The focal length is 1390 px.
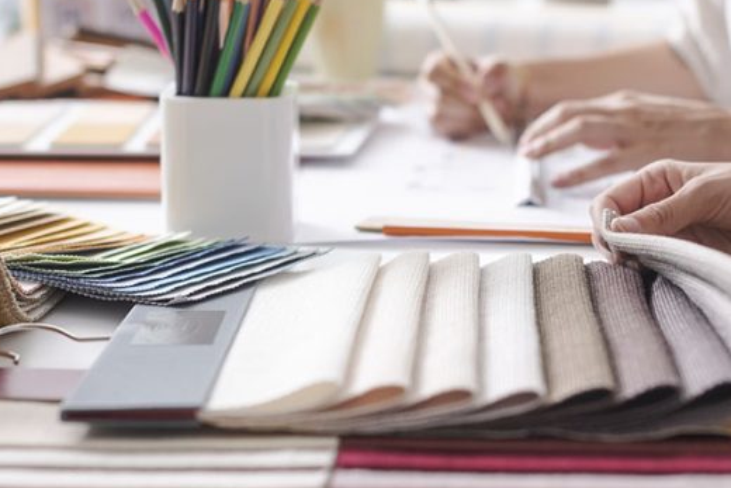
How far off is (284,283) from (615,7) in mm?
1272

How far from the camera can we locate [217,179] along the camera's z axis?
92 centimetres

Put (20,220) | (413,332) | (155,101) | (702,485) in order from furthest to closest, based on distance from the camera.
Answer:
(155,101) → (20,220) → (413,332) → (702,485)

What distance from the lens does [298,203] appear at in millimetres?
1081

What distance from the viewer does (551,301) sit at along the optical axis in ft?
2.34

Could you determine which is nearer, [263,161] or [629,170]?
[263,161]

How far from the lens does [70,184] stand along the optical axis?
1.11 metres

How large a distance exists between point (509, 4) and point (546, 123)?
77cm

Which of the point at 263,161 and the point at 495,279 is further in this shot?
the point at 263,161

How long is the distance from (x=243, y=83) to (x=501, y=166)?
0.38 meters

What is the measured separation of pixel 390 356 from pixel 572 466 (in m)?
0.11

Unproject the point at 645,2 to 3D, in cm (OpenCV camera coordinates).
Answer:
(46, -40, 228)

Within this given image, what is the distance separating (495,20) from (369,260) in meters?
0.95

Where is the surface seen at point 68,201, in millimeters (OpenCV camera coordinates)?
(-227, -32, 1077)

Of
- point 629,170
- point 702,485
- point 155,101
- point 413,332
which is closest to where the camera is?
point 702,485

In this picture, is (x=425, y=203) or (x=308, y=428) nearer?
(x=308, y=428)

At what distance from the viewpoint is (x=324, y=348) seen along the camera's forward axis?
2.12 ft

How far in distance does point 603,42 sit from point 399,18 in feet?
0.85

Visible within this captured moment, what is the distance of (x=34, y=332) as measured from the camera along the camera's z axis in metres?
0.76

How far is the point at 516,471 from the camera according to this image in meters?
0.56

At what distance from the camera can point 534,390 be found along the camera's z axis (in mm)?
591

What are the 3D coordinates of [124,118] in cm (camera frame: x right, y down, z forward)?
(-23, -12, 133)

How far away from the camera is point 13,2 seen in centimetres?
364
